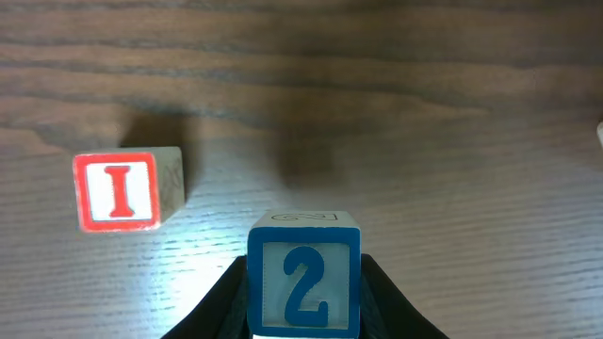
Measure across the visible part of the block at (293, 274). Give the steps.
True span ≈ 2.9 cm
Opposite edges: (248, 274), (359, 274)
Span in the image = 359 - 248 = 111 px
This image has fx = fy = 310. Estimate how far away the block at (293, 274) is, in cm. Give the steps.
Distance from the camera = focal length * true span / span in the image = 310 * 2.9 / 111 = 8.1 cm
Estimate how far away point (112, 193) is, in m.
0.113
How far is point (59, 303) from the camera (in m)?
0.149
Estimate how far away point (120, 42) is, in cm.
13.5
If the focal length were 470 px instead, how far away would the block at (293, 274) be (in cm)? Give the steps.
Distance from the camera = focal length * true span / span in the image = 470 * 2.9 / 111 = 12.3 cm
